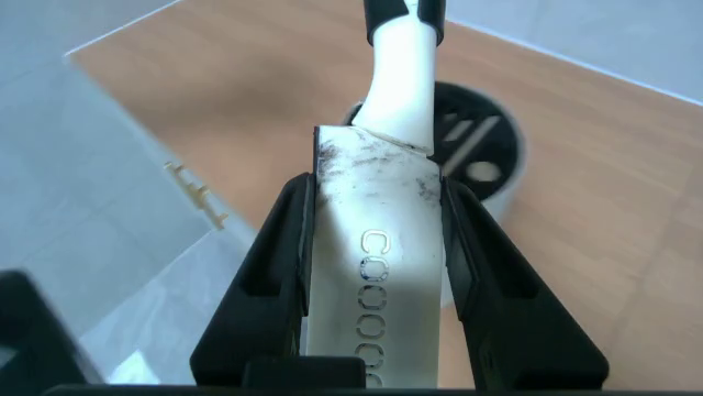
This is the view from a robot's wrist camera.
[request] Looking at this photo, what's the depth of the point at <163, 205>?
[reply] about 1.189 m
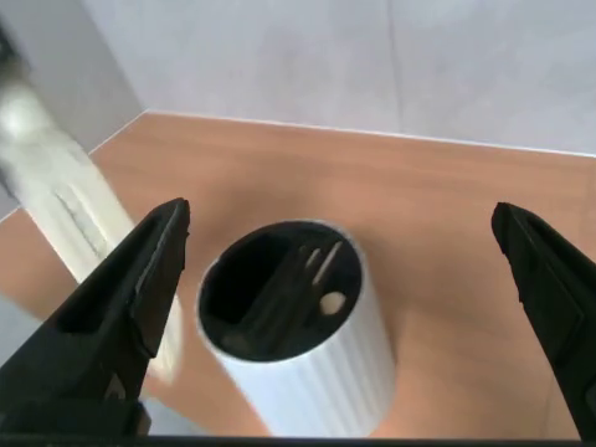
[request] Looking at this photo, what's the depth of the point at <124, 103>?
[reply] about 1.119 m
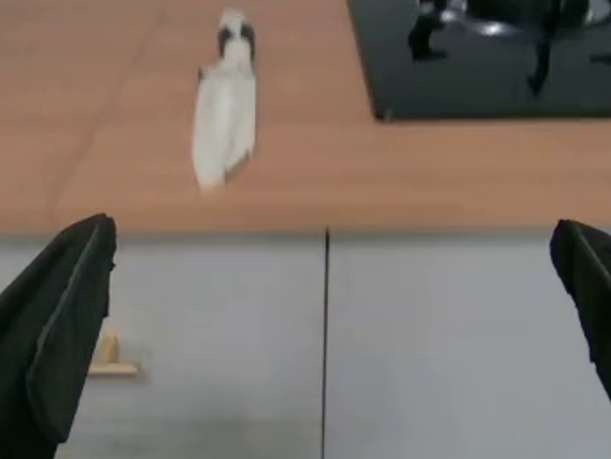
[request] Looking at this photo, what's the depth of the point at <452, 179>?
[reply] about 0.345 m
